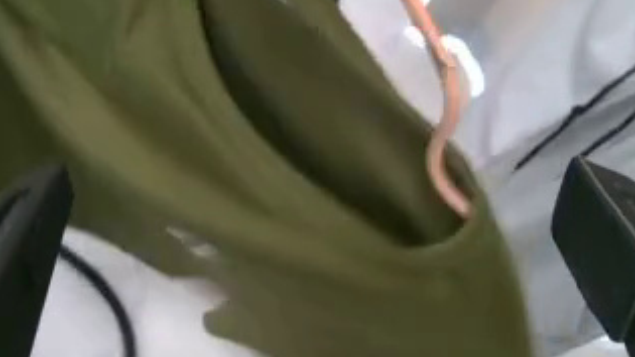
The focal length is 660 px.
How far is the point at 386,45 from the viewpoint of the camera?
1.655 metres

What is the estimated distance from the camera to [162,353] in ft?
3.714

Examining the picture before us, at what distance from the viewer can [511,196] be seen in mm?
612

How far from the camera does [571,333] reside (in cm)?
44.9

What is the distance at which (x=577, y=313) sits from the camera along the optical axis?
0.433 m

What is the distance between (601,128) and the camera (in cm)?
52.2

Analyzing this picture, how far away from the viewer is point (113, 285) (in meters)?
1.161
